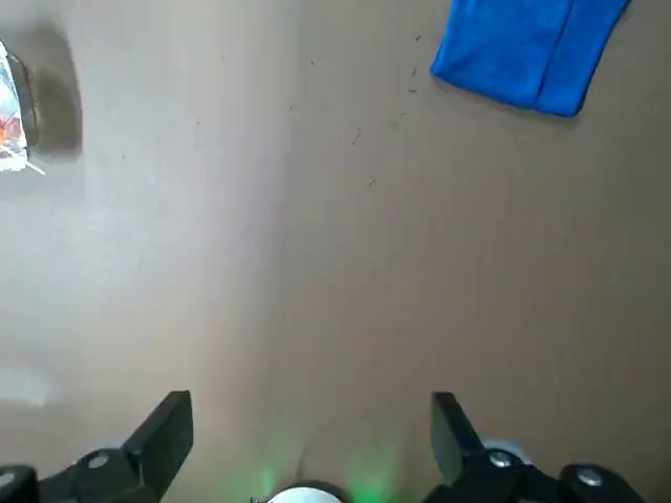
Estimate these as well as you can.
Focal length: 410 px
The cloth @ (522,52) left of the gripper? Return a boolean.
false
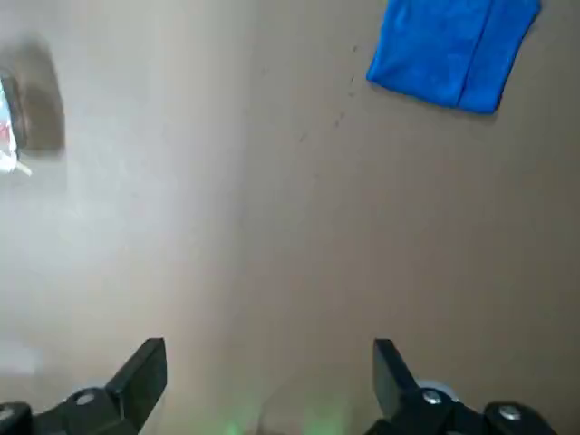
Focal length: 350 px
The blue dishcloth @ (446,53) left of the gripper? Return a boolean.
false
